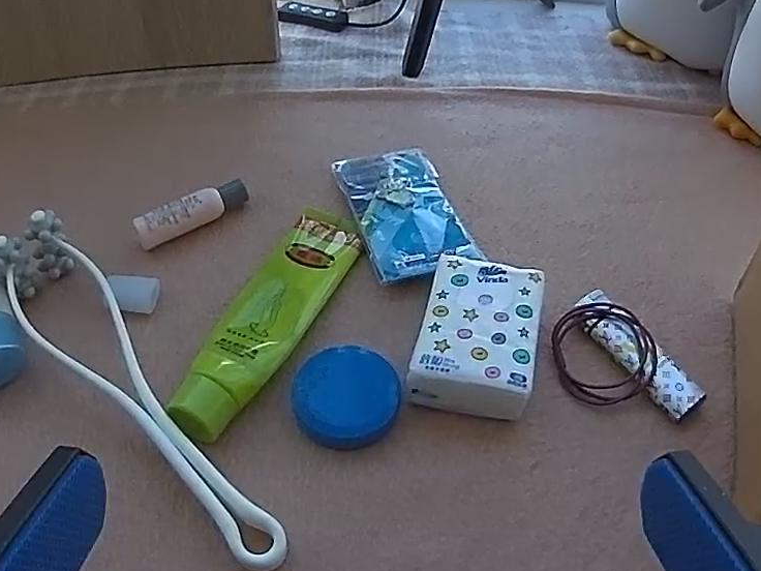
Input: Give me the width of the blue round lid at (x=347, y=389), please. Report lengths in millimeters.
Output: 50 mm
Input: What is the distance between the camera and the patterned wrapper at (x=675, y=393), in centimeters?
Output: 27.8 cm
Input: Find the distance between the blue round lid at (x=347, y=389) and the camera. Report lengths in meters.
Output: 0.287 m
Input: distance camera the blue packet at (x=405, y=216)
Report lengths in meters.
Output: 0.366 m
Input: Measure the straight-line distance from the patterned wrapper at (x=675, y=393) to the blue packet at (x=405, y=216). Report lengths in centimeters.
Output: 17.8 cm
